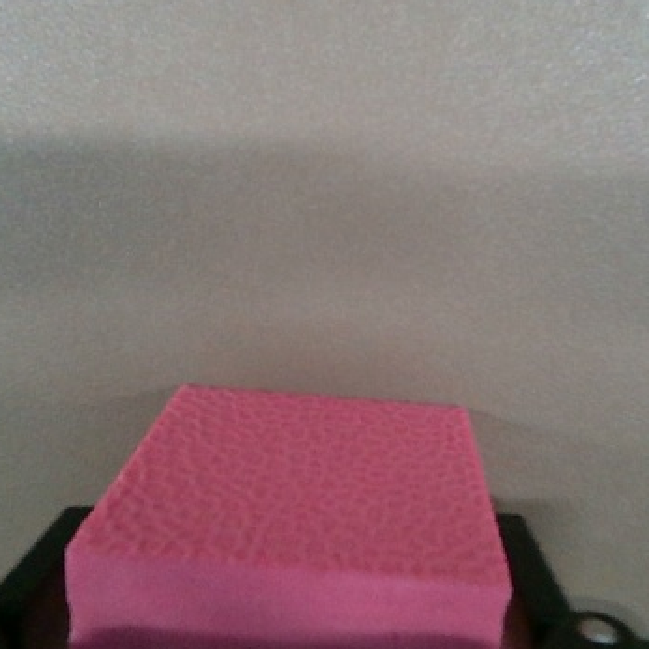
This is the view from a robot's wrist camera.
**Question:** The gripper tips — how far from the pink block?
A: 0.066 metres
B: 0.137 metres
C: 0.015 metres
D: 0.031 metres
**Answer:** A: 0.066 metres

